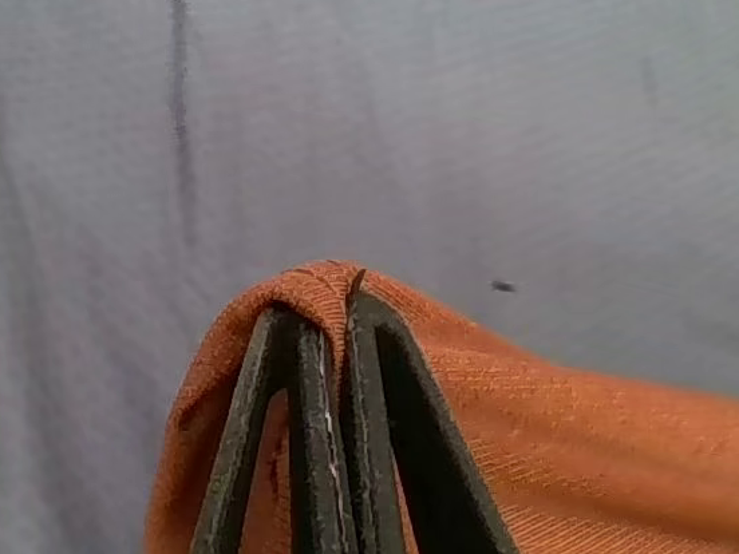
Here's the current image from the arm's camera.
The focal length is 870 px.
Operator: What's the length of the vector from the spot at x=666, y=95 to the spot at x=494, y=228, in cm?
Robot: 16.7 centimetres
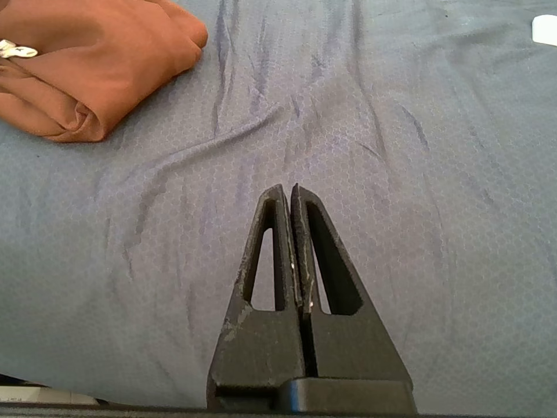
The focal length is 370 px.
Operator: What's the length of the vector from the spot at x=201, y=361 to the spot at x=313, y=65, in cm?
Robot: 30.5 centimetres
